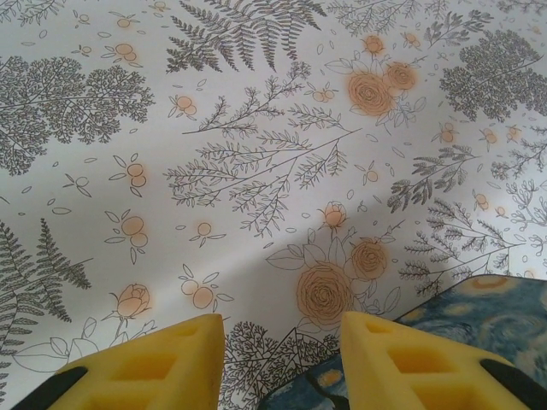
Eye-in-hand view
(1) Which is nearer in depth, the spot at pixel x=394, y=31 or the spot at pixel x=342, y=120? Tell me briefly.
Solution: The spot at pixel x=342, y=120 is closer.
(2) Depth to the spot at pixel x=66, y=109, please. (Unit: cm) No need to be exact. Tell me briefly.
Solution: Roughly 22 cm.
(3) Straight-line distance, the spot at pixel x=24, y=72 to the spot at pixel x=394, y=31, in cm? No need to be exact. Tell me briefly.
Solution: That's roughly 31 cm.
